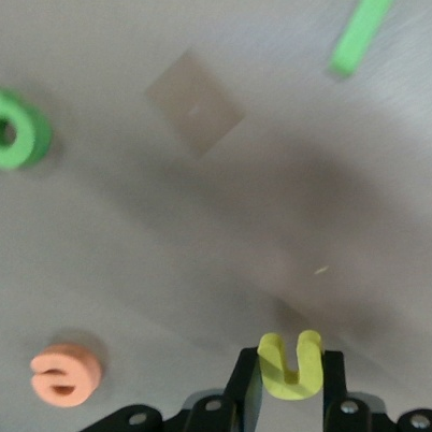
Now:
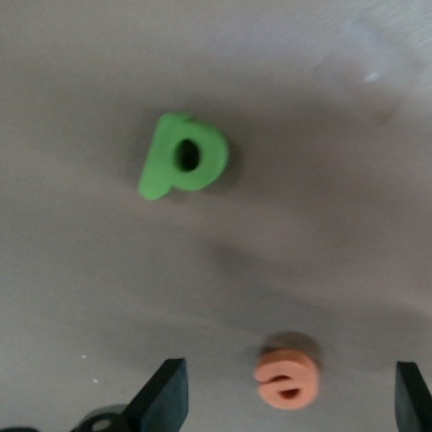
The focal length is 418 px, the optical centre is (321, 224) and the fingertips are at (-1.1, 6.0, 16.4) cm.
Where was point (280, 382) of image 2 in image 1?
[54, 376]
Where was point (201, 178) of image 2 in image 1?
[10, 158]
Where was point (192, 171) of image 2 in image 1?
[4, 149]
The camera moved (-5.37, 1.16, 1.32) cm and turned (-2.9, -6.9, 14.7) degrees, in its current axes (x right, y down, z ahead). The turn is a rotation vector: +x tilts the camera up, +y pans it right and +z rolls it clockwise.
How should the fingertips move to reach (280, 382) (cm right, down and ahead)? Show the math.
Same point in image 1: (54, 376)
Lens distortion: small
Corrected for the turn = (54, 376) rotated by (2.9, 6.9, -14.7) degrees = (164, 396)
Parallax in x = 164 − 280 = -116 px
Pixels from centre = 164 − 321 = -157 px
Depth = (focal length × move right − pixels from centre × move ahead) ÷ parallax = (418 × (-5.37) − (-157) × 1.32) ÷ (-116) = (-2244.66 − (-207.24)) ÷ (-116) = -2037.42 ÷ (-116) = 17.6 cm
Right of the camera = (x − centre x) × depth ÷ focal length = (280 − 321) × 17.6 ÷ 418 = -1.7 cm
Down from the camera = (y − centre y) × depth ÷ focal length = (382 − 224) × 17.6 ÷ 418 = 6.7 cm
From the fingertips = (right, down, depth) − fingertips = (-1.7, 6.7, 17.6) − (-1.1, 6.0, 16.4) = (-0.6, 0.7, 1.2) cm
Between the fingers? maybe
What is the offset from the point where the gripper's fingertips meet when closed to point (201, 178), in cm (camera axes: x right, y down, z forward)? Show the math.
Same point in image 1: (10, 158)
Lens distortion: small
Corrected for the turn = (10, 158) rotated by (2.9, 6.9, -14.7) degrees = (72, 212)
Parallax in x = 72 − 201 = -129 px
Pixels from centre = 72 − 321 = -249 px
Depth = (focal length × move right − pixels from centre × move ahead) ÷ parallax = (418 × (-5.37) − (-249) × 1.32) ÷ (-129) = (-2244.66 − (-328.68)) ÷ (-129) = -1915.98 ÷ (-129) = 14.9 cm
Right of the camera = (x − centre x) × depth ÷ focal length = (201 − 321) × 14.9 ÷ 418 = -4.3 cm
Down from the camera = (y − centre y) × depth ÷ focal length = (178 − 224) × 14.9 ÷ 418 = -1.6 cm
From the fingertips = (right, down, depth) − fingertips = (-4.3, -1.6, 14.9) − (-1.1, 6.0, 16.4) = (-3.2, -7.6, -1.5) cm
Between the fingers? no
